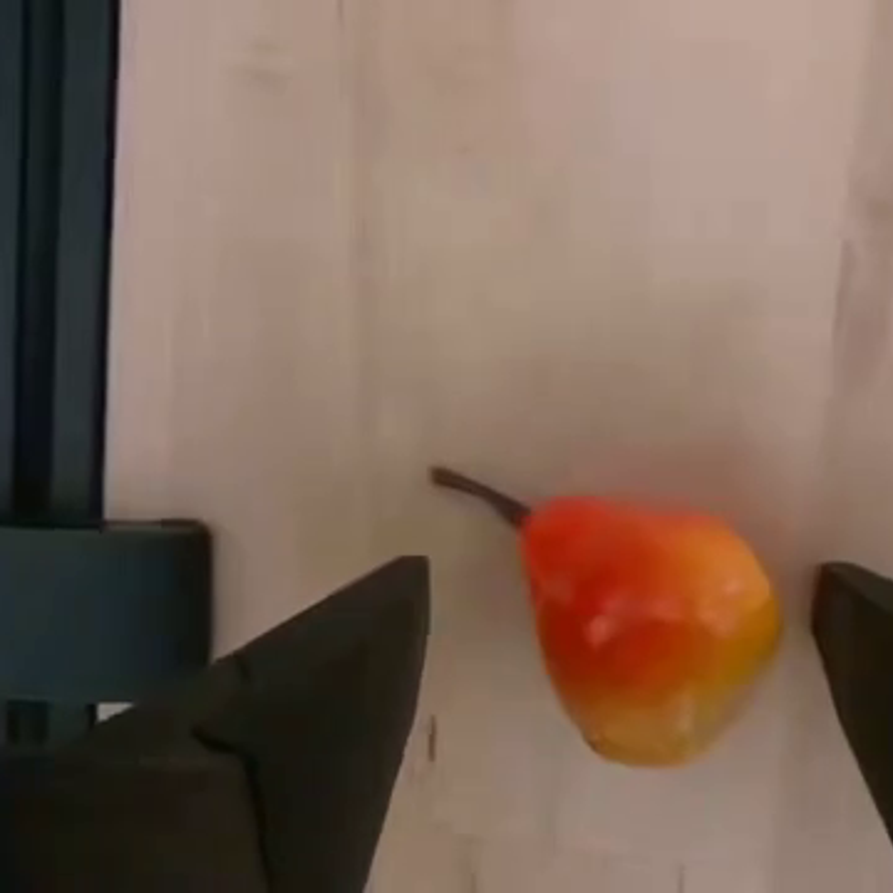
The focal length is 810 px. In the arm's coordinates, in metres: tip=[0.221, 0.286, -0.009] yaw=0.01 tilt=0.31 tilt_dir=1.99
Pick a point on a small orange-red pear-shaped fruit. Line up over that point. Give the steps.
Small orange-red pear-shaped fruit: pixel (656, 608)
Where the gripper would land: (641, 589)
Error right in the picture: about 0.002 m
Error up in the picture: about 0.004 m
Picture right, in the arm's axes = (cos(yaw), sin(yaw)) = (cos(0.01), sin(0.01)) = (1.000, 0.010)
Picture up, in the arm's axes = (-sin(yaw), cos(yaw)) = (-0.010, 1.000)
Move = error right * picture right + error up * picture up = 0.002 * (1.000, 0.010) + 0.004 * (-0.010, 1.000) = (0.002, 0.004) m
Target = tip + move = (0.221, 0.286) + (0.002, 0.004) = (0.223, 0.290) m
Length of the move = sqrt(0.002^2 + 0.004^2) = 0.004 m
Lined up before the move (within 0.02 m)? 0.004 < 0.02, so yes
